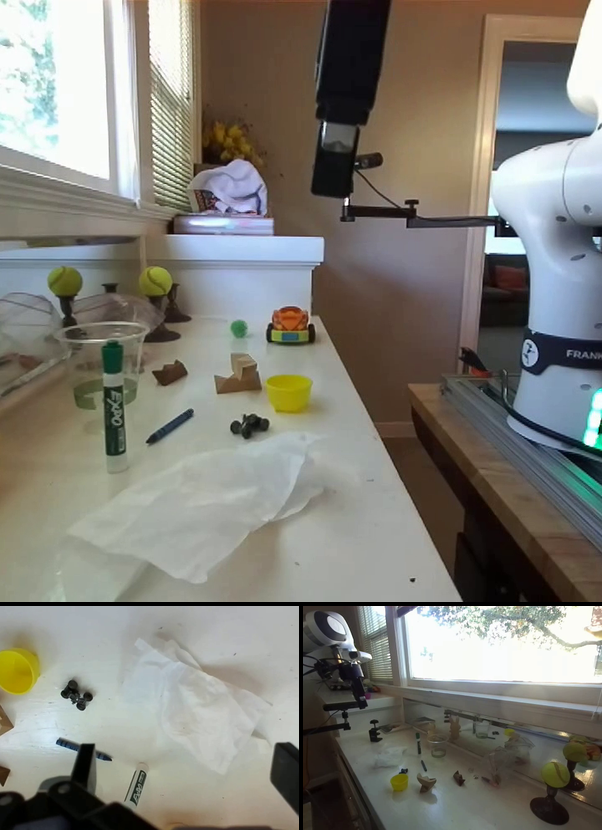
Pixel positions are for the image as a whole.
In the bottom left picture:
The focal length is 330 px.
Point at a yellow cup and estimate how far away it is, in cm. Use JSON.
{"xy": [15, 671], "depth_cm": 42.9}
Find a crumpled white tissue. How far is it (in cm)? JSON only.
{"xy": [198, 709], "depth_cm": 42.1}
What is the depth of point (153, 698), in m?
0.43
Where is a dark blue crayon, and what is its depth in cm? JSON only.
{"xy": [66, 743], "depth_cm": 49.6}
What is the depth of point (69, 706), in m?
0.47
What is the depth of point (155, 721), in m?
0.45
